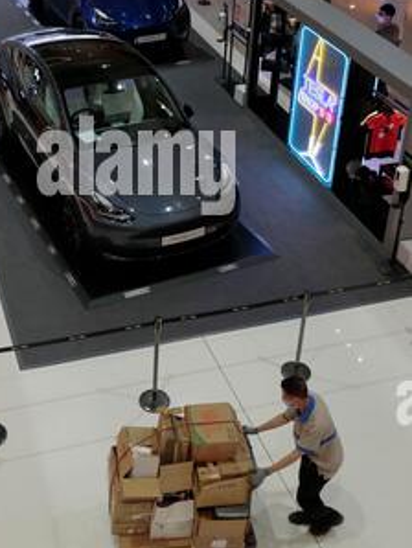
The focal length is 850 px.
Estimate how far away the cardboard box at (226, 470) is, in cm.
504.7
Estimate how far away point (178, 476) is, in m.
5.051
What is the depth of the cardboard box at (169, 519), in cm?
505.1
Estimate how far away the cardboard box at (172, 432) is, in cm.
514.8
